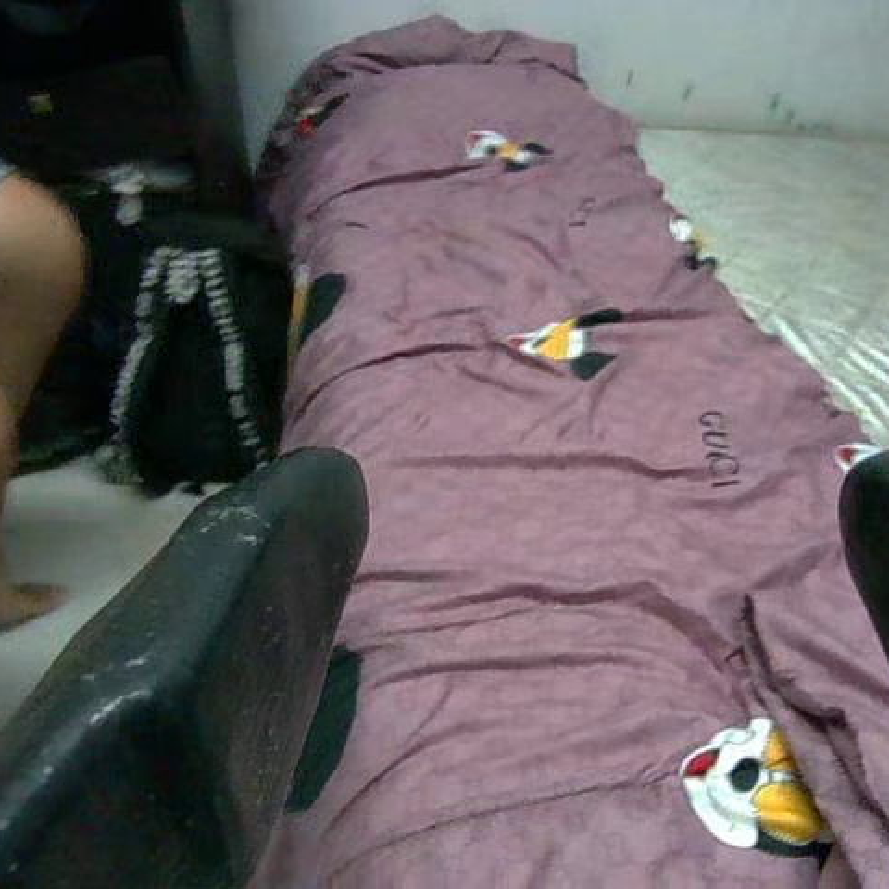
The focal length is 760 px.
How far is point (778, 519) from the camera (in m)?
0.591
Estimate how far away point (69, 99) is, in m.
0.872
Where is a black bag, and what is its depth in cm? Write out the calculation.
Position in the image: (202, 380)
Edge pixels: (180, 482), (235, 219)
Apparent span = √((235 − 180)² + (482 − 219)²) = 269 px
Real span ≈ 37.5 cm
Depth = focal length × real span ÷ apparent span = 760 × 37.5 ÷ 269 = 105.9 cm
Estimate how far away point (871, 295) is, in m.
0.974
